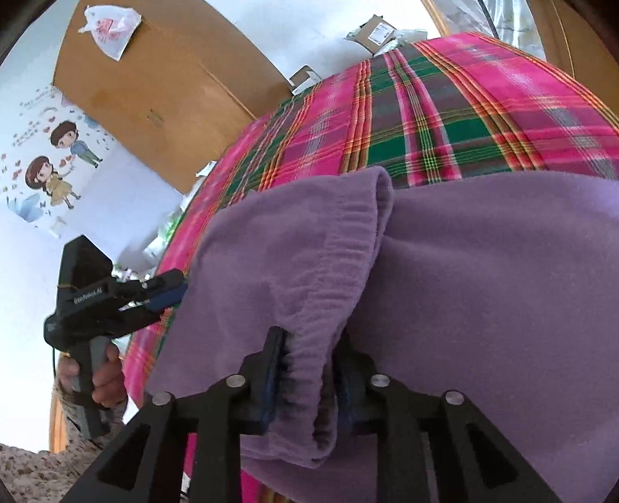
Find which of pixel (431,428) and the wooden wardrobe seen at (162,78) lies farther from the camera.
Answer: the wooden wardrobe seen at (162,78)
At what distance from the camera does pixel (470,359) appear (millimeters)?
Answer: about 77 mm
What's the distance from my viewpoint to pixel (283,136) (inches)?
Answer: about 15.6 in
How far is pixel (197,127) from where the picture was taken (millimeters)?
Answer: about 1018 mm
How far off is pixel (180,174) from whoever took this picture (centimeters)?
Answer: about 132.5 cm
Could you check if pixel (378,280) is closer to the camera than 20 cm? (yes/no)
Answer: yes
